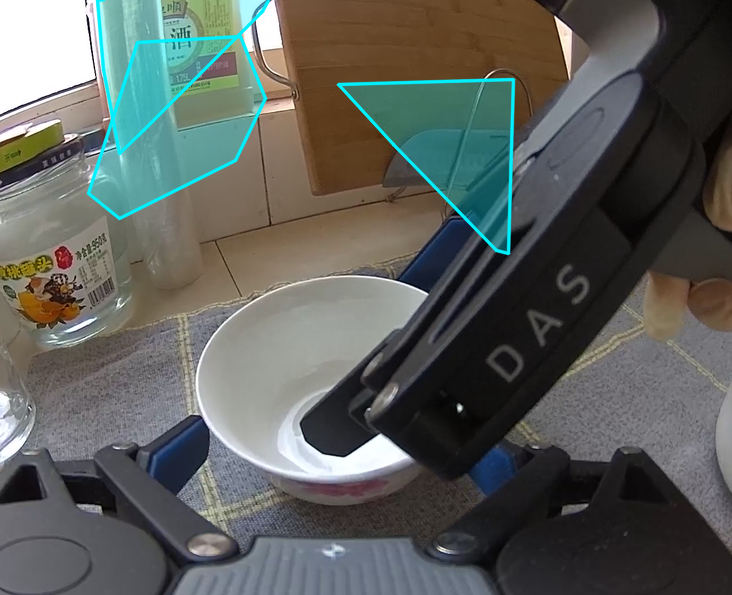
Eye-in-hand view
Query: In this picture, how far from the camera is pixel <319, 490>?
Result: From the viewpoint of this photo, pixel <319, 490> is 12.6 cm away.
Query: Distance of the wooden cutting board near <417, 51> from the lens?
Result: From the viewpoint of this photo, the wooden cutting board near <417, 51> is 31.5 cm away.
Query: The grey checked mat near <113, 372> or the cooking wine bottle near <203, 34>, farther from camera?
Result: Of the grey checked mat near <113, 372> and the cooking wine bottle near <203, 34>, the more distant from the viewpoint is the cooking wine bottle.
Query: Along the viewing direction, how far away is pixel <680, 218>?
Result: Relative to the camera, pixel <680, 218> sits at a depth of 5.4 cm.
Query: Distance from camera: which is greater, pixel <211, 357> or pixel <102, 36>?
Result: Of pixel <211, 357> and pixel <102, 36>, the more distant from the viewpoint is pixel <102, 36>.
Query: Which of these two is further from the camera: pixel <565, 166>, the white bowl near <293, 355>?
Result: When pixel <565, 166> and the white bowl near <293, 355> are compared by camera distance, the farther is the white bowl near <293, 355>.
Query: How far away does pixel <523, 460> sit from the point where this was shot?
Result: The z-distance from the camera to pixel <523, 460> is 10.0 cm.
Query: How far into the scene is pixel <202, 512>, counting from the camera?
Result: The estimated depth of pixel <202, 512> from the camera is 15.2 cm.
